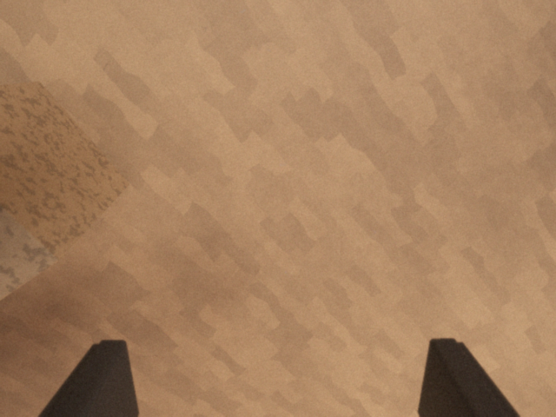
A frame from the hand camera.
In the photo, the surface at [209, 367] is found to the left of the gripper.
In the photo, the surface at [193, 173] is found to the left of the gripper.
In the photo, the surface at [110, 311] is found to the left of the gripper.
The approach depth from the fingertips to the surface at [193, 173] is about 4.4 inches.
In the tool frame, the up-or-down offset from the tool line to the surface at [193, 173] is 1.0 inches up.
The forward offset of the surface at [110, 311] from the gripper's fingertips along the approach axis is 4.3 inches.
